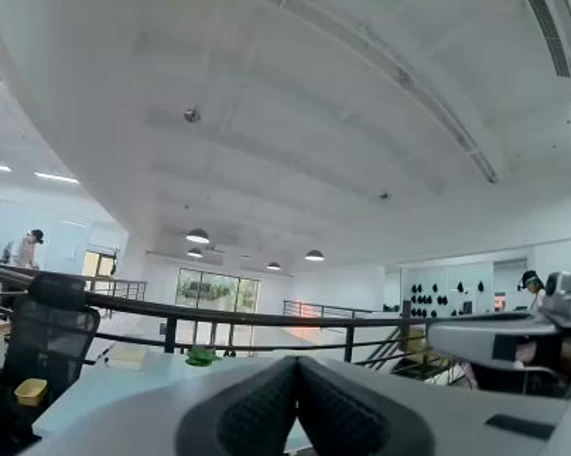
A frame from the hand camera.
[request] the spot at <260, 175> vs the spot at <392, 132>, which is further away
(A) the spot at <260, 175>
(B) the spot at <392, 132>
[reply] A
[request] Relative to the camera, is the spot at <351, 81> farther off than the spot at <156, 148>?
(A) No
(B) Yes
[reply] A
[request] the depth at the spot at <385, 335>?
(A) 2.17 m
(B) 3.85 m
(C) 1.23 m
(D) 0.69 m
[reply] B
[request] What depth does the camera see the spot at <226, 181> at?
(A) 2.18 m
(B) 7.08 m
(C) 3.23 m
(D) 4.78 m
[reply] D
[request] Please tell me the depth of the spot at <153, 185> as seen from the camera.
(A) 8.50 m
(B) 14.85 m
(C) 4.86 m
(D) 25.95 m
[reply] C
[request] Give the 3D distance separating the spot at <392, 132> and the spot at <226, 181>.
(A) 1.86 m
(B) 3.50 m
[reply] B
